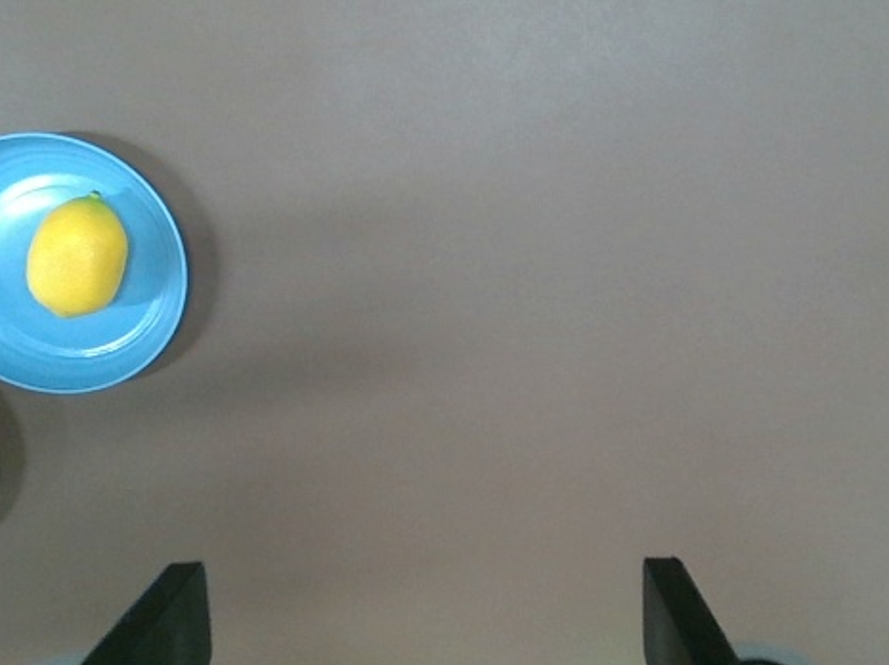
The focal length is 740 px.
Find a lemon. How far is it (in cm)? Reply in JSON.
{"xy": [79, 249], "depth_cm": 49.8}
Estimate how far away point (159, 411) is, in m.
0.604
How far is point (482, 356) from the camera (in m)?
0.609
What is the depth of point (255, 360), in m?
0.598
